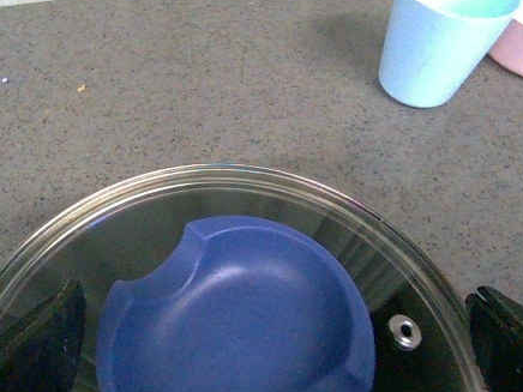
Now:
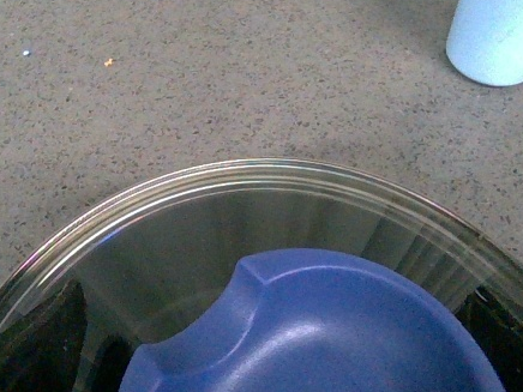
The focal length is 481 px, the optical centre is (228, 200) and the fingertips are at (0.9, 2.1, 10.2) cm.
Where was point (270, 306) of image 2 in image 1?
[210, 256]
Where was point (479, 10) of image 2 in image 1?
[401, 45]
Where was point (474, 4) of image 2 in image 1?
[397, 40]
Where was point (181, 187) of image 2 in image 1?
[147, 187]
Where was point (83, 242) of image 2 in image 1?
[62, 235]
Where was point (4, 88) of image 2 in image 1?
out of view
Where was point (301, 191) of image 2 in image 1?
[249, 190]
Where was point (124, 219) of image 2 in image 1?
[97, 215]
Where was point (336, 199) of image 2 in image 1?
[278, 197]
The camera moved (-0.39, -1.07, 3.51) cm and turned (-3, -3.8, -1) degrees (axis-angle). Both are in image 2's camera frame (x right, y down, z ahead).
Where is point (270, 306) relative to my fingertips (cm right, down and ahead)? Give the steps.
Same point in image 1: (210, 256)
Lens distortion: small
Without the rotation = (210, 256) rotated by (3, 3.8, 1) degrees = (241, 231)
Parallax in y = 231 − 306 = -75 px
Pixels from centre = 231 − 200 = 31 px
Depth = (focal length × move down − pixels from centre × move ahead) / parallax = (481 × (-1.07) − 31 × 3.51) / (-75) = (-514.67 − 108.81) / (-75) = -623.48 / (-75) = 8.3 cm
Right of the camera = (x − centre x) × depth / focal length = (270 − 228) × 8.3 / 481 = 0.7 cm
Down from the camera = (y − centre y) × depth / focal length = (306 − 200) × 8.3 / 481 = 1.8 cm
Offset = (right, down, depth) − fingertips = (0.7, 1.8, 8.3) − (0.9, 2.1, 10.2) = (-0.2, -0.3, -1.9) cm
If I closed now, would that point be between the fingertips? maybe
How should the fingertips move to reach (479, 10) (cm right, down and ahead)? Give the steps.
Same point in image 1: (401, 45)
Lens distortion: small
Without the rotation = (401, 45) rotated by (3, 3.8, 1) degrees = (445, 16)
Parallax in x = 445 − 479 = -34 px
Pixels from centre = 445 − 228 = 217 px
Depth = (focal length × move right − pixels from centre × move ahead) / parallax = (481 × (-0.39) − 217 × 3.51) / (-34) = (-187.59 − 761.67) / (-34) = -949.26 / (-34) = 27.9 cm
Right of the camera ≈ 14.7 cm
Down from the camera ≈ -11.2 cm
Offset = (right, down, depth) − fingertips = (14.7, -11.2, 27.9) − (0.9, 2.1, 10.2) = (13.8, -13.3, 17.7) cm
If I closed now, would that point be between the fingertips? no
